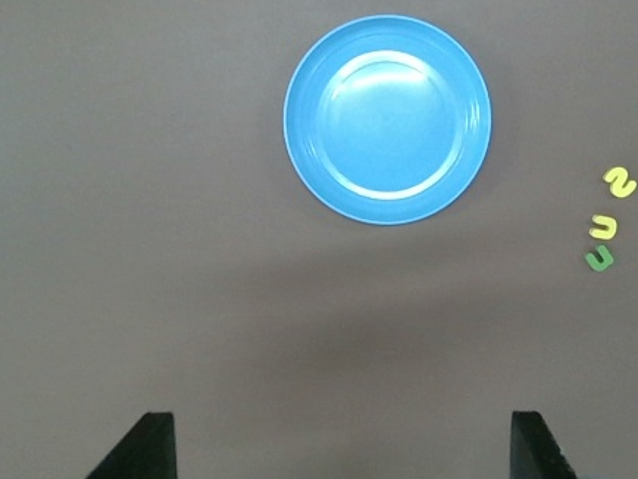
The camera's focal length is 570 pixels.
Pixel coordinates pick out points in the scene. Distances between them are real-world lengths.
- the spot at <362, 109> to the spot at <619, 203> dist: 0.280 m.
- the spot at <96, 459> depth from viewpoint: 0.655 m.
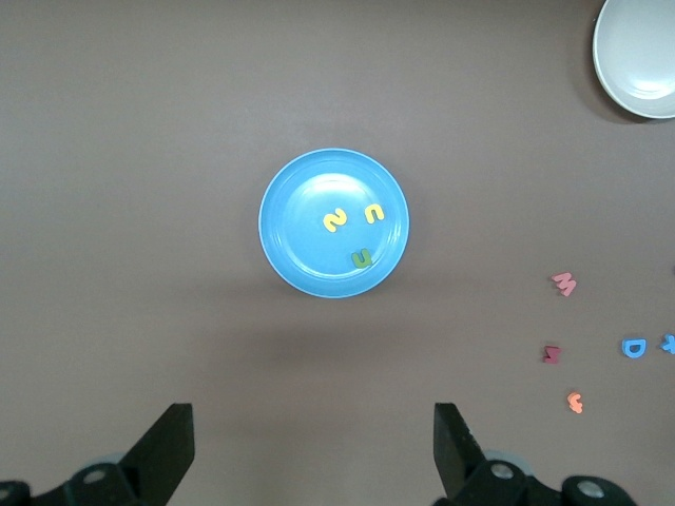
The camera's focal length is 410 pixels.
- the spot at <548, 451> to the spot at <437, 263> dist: 0.353 m.
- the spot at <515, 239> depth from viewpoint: 0.578 m.
